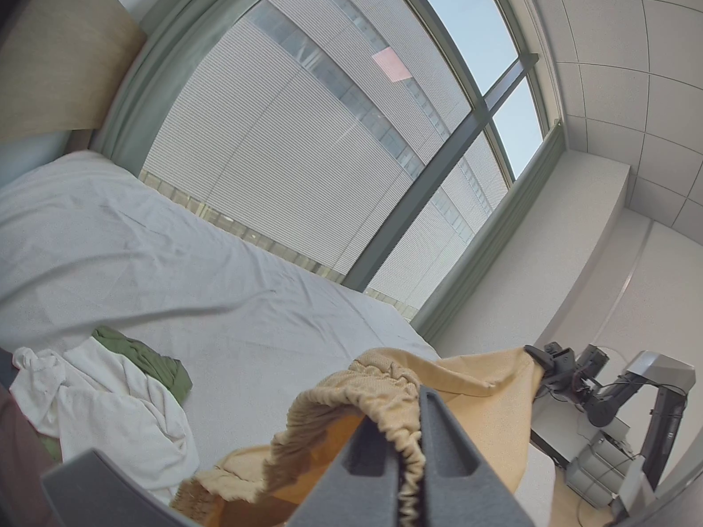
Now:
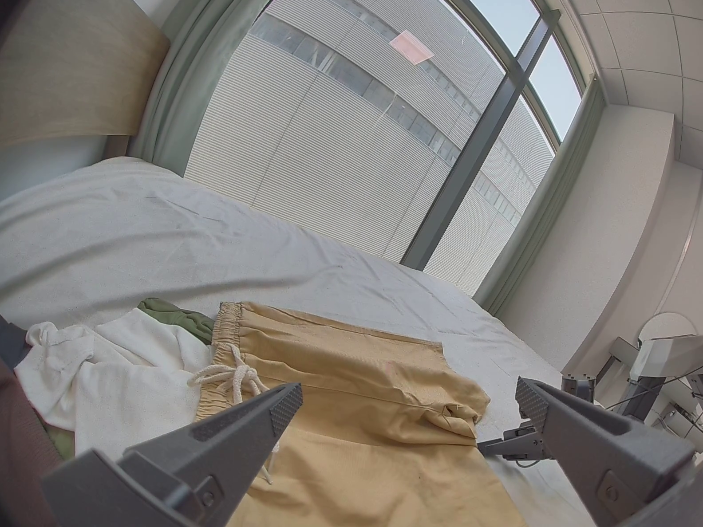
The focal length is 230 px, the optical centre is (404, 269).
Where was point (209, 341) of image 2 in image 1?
[147, 371]
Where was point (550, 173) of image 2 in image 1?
[503, 204]
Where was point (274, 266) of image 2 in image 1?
[209, 291]
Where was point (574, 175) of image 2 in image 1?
[523, 213]
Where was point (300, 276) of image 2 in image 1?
[232, 302]
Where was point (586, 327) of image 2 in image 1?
hidden
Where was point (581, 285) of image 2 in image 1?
[516, 317]
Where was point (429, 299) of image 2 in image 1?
[359, 325]
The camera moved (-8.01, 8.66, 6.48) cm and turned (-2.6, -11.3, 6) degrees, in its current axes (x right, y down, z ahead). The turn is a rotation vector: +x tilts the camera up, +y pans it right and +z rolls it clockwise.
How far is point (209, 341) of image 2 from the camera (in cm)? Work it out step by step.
Match in image 1: (147, 371)
Lens distortion: too large to triangulate
Estimated depth ~ 19.9 cm
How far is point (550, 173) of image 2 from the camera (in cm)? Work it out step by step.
Match in image 1: (503, 204)
Lens distortion: too large to triangulate
Estimated depth ~ 165.0 cm
